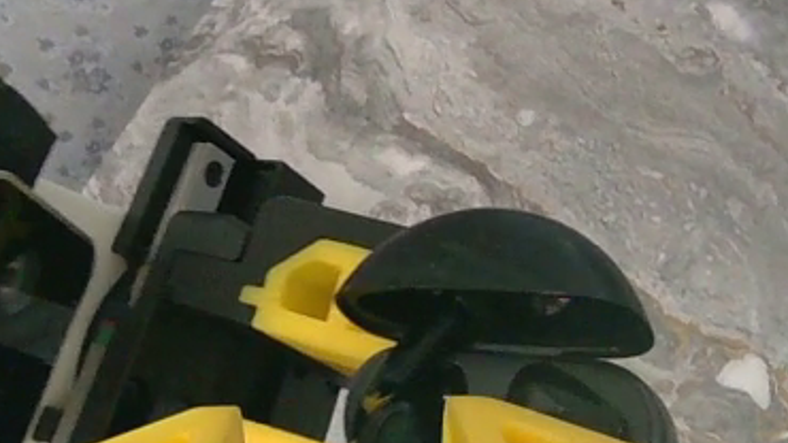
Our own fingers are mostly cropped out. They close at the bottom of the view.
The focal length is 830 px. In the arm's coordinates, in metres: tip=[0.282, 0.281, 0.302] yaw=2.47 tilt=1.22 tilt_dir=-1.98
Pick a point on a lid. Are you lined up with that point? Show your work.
Lid: pixel (493, 286)
Where the gripper would land if lowered vertically: below the image
Offset right in the image ≈ 0.013 m
Offset up in the image ≈ 0.024 m
Image right, in the arm's axes = (cos(yaw), sin(yaw)) = (cos(2.47), sin(2.47)) = (-0.783, 0.622)
Image up, in the arm's axes = (-sin(yaw), cos(yaw)) = (-0.622, -0.783)
Move = offset right × image right + offset up × image up = 0.013 × (-0.783, 0.622) + 0.024 × (-0.622, -0.783) = (-0.025, -0.011) m
New position = tip + move = (0.282, 0.281) + (-0.025, -0.011) = (0.257, 0.270) m
Length of the move = √((-0.025)² + (-0.011)²) = 0.027 m
Lined up (within 0.02 m)? 0.027 ≥ 0.02, so no
